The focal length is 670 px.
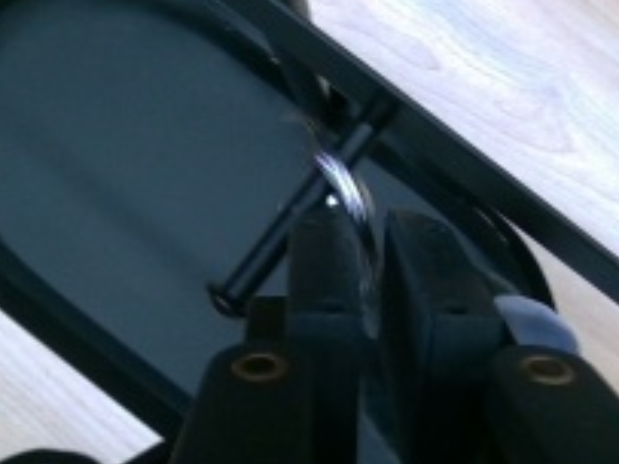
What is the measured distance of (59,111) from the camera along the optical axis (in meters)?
0.298

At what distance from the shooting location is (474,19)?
0.290 metres

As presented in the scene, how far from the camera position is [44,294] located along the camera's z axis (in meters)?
0.298

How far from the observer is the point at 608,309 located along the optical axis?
0.283 metres

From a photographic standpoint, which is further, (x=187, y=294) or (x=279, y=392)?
(x=187, y=294)

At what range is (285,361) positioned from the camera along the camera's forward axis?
0.239ft

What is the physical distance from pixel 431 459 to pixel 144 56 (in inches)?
10.03

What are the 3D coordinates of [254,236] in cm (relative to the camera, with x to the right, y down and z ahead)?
(-2.4, 0.2, 29.1)

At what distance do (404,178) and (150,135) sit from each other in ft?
0.370

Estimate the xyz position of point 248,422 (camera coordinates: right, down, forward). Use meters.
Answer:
(-0.006, 0.018, 0.063)

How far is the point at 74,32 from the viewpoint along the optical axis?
0.976ft

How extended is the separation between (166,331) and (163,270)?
2.7 centimetres

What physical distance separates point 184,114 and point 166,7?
4.8 centimetres

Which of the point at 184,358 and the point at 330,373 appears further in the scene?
the point at 184,358

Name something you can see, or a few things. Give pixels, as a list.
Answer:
- peg [300,203]
- bar [516,203]
- thin metal ring [346,181]

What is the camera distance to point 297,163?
28.9 centimetres

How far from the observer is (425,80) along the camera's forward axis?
291 mm
